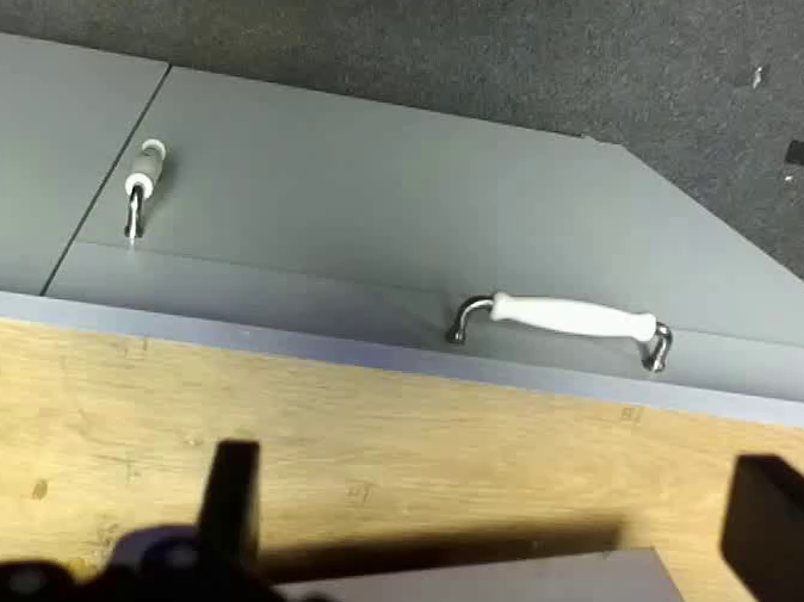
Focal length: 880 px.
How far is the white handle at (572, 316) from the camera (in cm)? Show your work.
Physical size ~ 11.0 cm
Edges: (492, 306), (656, 327)
Size in pixels = sqrt((656 - 492)**2 + (327 - 306)**2) = 165 px
Distance from the camera = focal length * physical size / size in pixels = 880 * 11.0 / 165 = 58.7 cm
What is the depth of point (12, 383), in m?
0.453
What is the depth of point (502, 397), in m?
0.468
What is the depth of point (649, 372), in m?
0.572
